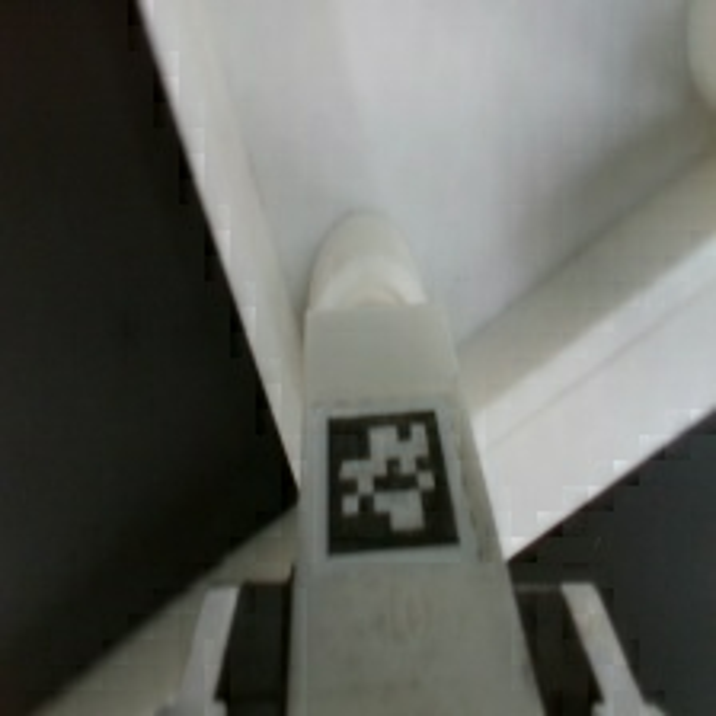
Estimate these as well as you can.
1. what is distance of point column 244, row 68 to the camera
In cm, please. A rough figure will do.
about 13 cm
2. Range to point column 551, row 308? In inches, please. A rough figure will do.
about 6 in
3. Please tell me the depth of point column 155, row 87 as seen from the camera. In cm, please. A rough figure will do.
about 13 cm
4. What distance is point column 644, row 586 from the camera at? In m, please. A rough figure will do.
about 0.18 m
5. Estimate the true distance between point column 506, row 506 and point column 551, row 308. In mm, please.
about 34 mm
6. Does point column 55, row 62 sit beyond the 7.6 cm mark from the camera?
yes
